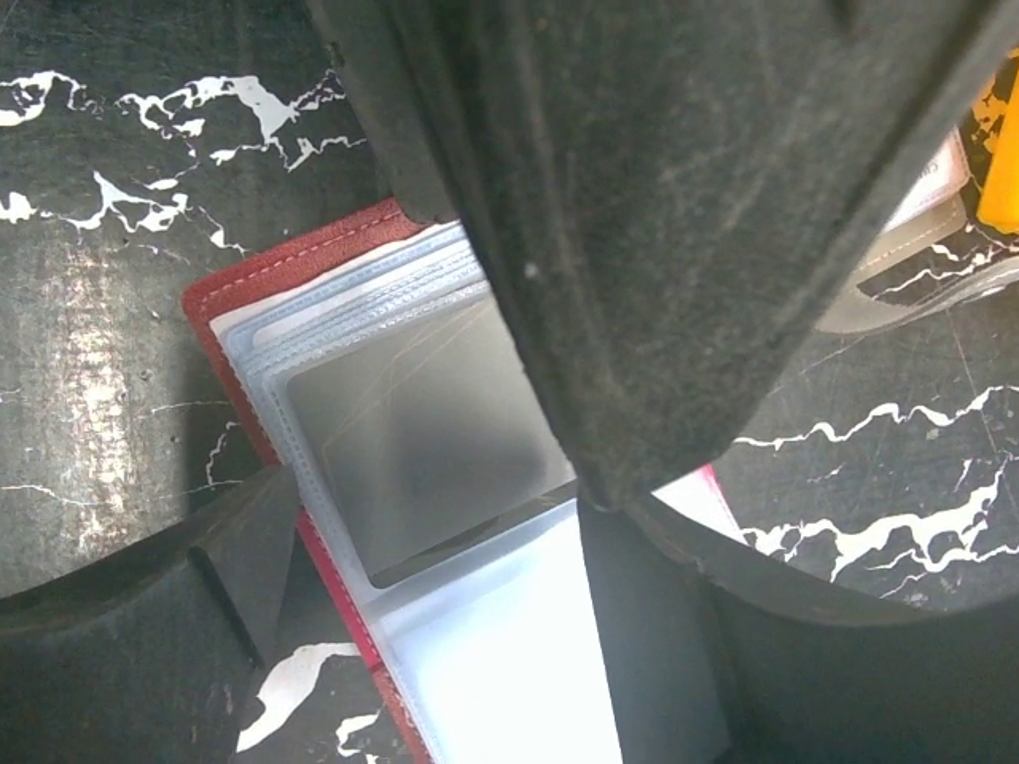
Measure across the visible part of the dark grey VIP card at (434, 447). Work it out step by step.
Physical size ≈ 5.3 cm
Endpoints: (382, 336), (479, 542)
Size in pixels = √((479 − 382)² + (542 − 336)²) = 228 px
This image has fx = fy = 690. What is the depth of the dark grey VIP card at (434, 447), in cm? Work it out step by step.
Distance from the camera = focal length × physical size ÷ size in pixels = 690 × 5.3 ÷ 228 = 16.0 cm
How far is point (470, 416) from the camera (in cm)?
15.8
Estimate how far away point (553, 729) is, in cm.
16.9
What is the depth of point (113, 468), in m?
0.154
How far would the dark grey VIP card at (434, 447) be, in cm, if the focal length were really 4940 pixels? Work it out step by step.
Distance from the camera = focal length × physical size ÷ size in pixels = 4940 × 5.3 ÷ 228 = 114.8 cm
